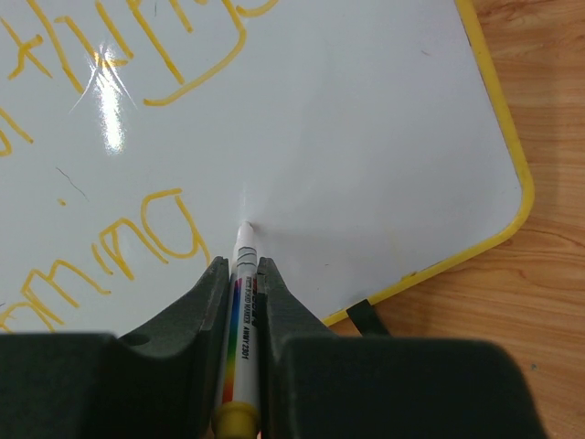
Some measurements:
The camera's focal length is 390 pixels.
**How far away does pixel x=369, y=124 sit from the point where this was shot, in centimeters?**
I'd say 17.7 centimeters.

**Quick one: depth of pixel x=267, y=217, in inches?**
I'd say 7.5 inches.

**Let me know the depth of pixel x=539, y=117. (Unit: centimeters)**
25.3 centimeters from the camera.

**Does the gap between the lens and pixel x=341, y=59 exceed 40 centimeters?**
No.

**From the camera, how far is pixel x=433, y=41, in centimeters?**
Depth: 16.6 centimeters.

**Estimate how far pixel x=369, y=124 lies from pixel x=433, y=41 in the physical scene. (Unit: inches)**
It comes to 1.6 inches.

